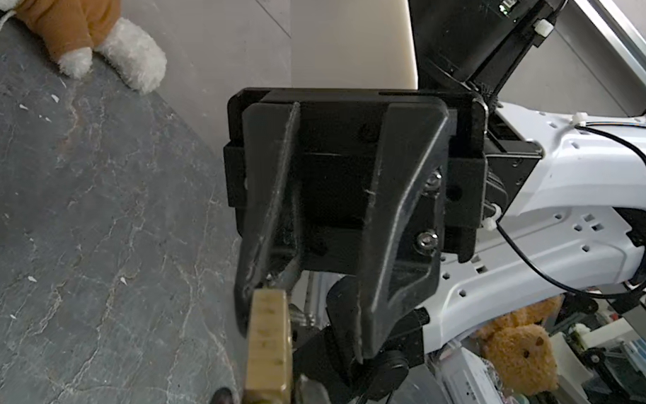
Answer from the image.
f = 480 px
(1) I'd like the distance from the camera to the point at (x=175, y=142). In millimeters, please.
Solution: 599mm
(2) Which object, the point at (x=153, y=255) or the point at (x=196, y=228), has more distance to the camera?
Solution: the point at (x=196, y=228)
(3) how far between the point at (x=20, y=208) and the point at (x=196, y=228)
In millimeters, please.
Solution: 198mm
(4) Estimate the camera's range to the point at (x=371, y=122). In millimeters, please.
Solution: 170mm
